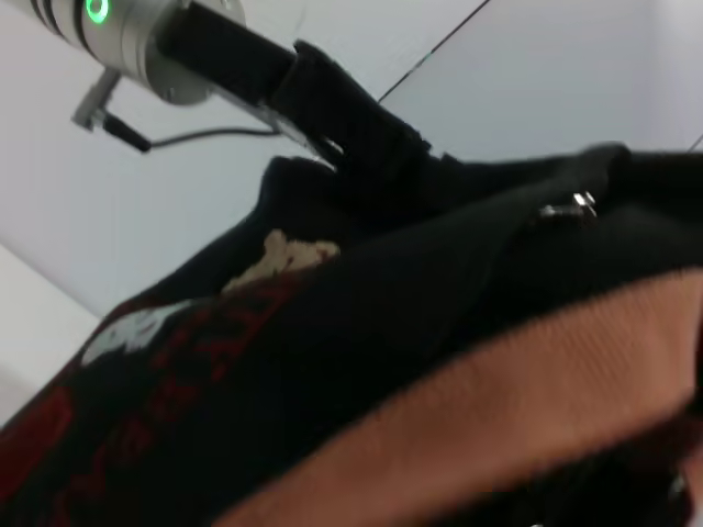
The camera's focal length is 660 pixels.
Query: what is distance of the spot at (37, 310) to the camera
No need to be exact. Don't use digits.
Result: thirty inches
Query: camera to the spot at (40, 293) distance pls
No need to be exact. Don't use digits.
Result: thirty inches
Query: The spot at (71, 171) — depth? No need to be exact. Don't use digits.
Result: twenty-nine inches
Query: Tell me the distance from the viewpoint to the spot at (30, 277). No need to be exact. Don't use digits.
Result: twenty-nine inches
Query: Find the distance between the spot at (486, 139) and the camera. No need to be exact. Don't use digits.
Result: thirty-one inches
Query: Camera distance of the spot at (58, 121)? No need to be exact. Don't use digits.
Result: twenty-seven inches
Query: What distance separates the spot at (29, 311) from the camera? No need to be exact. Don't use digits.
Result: thirty inches
